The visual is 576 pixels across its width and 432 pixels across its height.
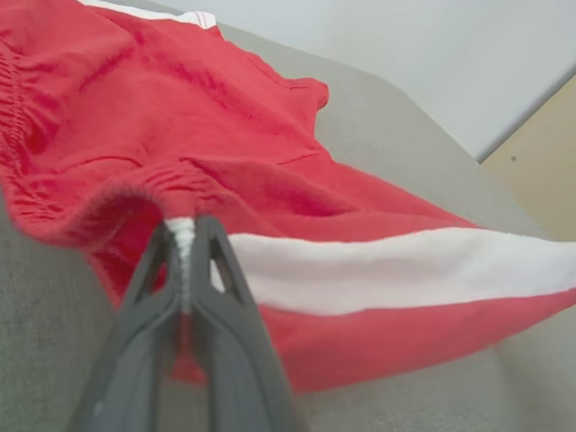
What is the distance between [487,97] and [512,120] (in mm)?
206

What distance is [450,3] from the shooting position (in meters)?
0.932

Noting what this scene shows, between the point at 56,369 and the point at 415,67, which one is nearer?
the point at 56,369

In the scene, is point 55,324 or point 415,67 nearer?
point 55,324

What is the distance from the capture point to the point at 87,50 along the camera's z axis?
213 millimetres

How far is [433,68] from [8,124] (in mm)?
1012

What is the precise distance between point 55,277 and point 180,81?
16.4 cm

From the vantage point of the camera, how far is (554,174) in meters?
1.420

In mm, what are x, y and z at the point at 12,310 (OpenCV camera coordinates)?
(-92, 32, 144)

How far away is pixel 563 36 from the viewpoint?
1.235m

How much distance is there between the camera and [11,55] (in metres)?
0.175

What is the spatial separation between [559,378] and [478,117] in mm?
1020

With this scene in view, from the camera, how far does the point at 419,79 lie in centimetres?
105.1

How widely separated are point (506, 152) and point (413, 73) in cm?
59.9

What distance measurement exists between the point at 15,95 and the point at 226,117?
0.141 metres

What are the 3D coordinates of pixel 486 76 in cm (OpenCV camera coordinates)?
(43.7, -31.5, 118.4)

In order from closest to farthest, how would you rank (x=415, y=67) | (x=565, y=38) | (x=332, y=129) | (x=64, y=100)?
(x=64, y=100), (x=332, y=129), (x=415, y=67), (x=565, y=38)

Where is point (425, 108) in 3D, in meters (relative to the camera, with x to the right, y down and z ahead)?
(0.297, -0.240, 1.142)

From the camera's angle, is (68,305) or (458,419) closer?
(68,305)

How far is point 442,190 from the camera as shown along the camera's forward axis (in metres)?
0.518

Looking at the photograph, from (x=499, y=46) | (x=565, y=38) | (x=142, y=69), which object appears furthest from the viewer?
(x=565, y=38)

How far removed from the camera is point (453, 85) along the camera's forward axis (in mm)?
1137

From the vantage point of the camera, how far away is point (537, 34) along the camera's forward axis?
3.833 feet
